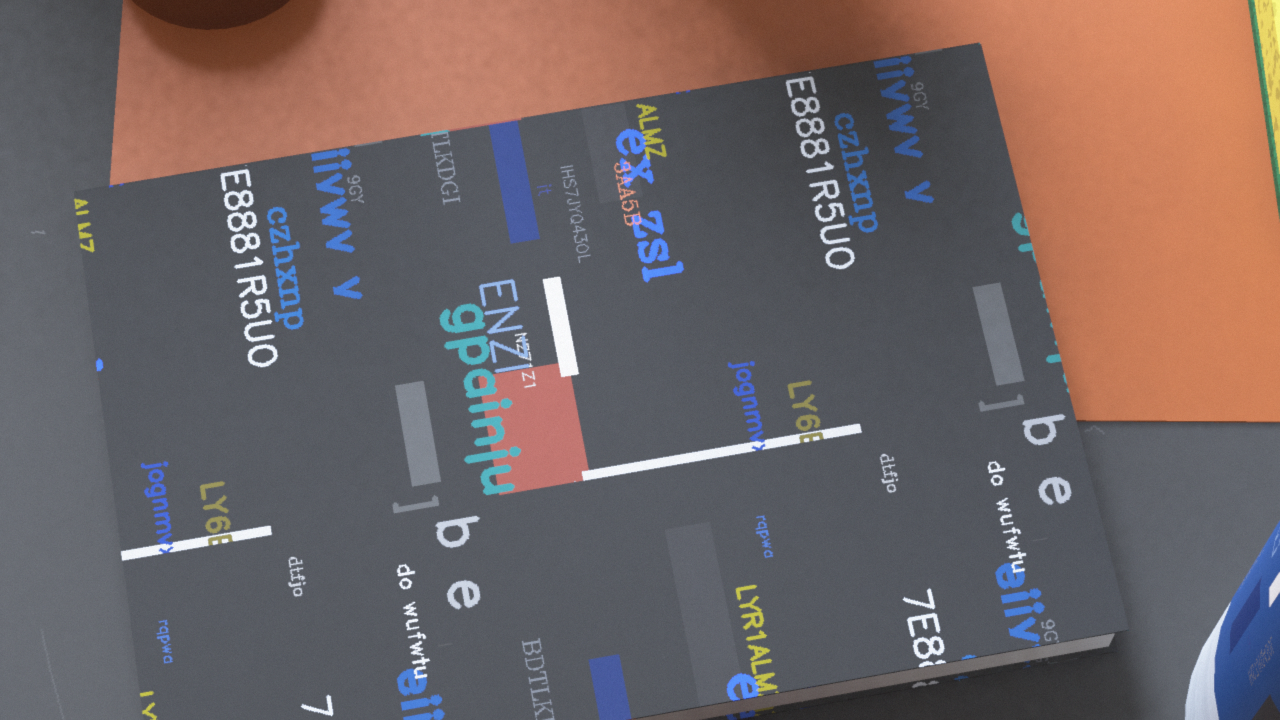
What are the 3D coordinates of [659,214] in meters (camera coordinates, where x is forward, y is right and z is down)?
(0.783, 0.005, -0.036)

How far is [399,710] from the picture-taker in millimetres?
736

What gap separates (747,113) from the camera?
2.602 feet

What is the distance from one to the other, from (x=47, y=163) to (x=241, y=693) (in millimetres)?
158

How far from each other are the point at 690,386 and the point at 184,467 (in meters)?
0.123

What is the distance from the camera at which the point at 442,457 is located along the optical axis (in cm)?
75.9

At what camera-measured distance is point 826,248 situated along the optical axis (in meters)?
0.780

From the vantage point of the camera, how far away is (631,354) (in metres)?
0.769

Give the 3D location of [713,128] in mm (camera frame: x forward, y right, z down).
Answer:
(792, 18, -58)

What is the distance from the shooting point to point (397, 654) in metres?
0.741

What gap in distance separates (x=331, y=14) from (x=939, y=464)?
20.1cm

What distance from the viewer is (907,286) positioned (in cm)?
77.6

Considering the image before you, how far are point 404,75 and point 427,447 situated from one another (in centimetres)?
11.1

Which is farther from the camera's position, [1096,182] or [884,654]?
[1096,182]

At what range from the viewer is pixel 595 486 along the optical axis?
0.756m

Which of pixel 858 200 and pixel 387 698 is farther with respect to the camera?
pixel 858 200

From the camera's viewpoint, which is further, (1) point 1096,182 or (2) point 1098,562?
(1) point 1096,182
